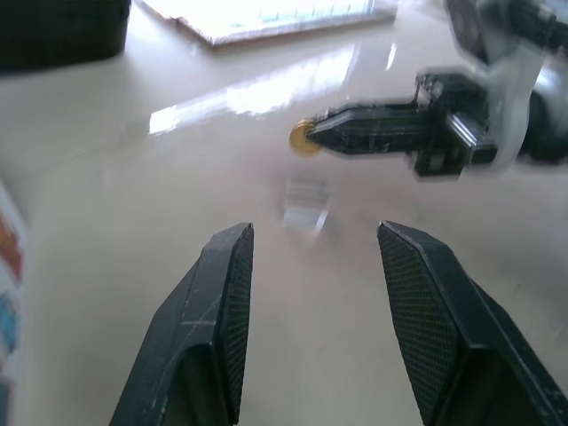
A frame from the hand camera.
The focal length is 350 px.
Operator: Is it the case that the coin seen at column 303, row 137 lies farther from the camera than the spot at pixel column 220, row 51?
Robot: no
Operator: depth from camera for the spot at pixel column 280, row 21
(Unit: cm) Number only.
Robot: 44.7
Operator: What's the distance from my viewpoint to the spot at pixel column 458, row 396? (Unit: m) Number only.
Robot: 0.061
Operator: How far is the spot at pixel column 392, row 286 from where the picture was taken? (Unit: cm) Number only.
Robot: 9.1
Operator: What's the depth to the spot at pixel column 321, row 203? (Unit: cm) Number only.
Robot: 23.0
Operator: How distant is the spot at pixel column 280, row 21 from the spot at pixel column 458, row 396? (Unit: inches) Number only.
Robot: 18.8
